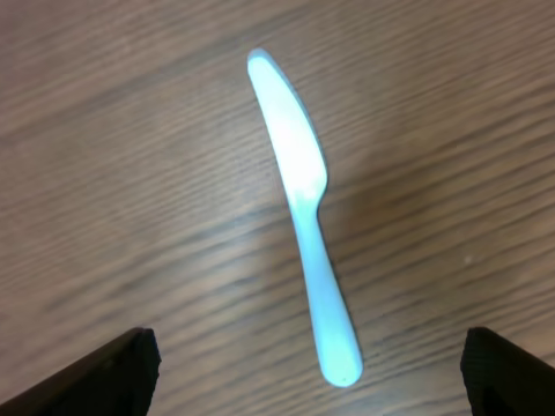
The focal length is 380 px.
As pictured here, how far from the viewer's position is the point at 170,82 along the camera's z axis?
19.2 cm

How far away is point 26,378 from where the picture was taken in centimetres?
21.9

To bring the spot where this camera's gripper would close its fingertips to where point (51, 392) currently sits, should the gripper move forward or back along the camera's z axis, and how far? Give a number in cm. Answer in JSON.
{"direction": "back", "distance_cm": 3.0}

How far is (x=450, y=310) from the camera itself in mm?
189

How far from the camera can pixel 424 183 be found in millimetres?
184

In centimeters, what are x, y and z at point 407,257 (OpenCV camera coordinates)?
(6.7, 2.5, 18.9)

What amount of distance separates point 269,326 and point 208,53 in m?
0.144

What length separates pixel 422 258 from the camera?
18.8cm

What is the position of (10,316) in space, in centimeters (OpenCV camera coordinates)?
(-14.6, 5.9, 21.6)

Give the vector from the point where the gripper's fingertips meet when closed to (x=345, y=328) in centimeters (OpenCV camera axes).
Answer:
(2.8, 2.7, 9.6)

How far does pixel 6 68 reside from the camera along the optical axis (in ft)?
0.659

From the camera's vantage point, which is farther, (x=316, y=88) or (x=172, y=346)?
(x=172, y=346)

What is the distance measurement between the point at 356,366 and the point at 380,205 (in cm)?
8.4

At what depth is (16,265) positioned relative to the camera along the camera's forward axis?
0.697ft

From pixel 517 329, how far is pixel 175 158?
0.653ft

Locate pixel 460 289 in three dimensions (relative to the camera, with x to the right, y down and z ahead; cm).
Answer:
(9.5, 4.2, 18.7)

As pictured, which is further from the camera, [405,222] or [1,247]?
[1,247]

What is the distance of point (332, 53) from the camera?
182 mm

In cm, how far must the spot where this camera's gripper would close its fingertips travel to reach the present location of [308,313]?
10.6

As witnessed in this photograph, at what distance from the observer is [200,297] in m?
0.203

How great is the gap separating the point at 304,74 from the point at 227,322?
5.31 inches

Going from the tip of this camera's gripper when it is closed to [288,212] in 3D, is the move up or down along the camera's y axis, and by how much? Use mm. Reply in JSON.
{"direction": "up", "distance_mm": 32}

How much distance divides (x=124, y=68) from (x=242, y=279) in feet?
0.403

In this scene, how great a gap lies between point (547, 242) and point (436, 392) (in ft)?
0.322
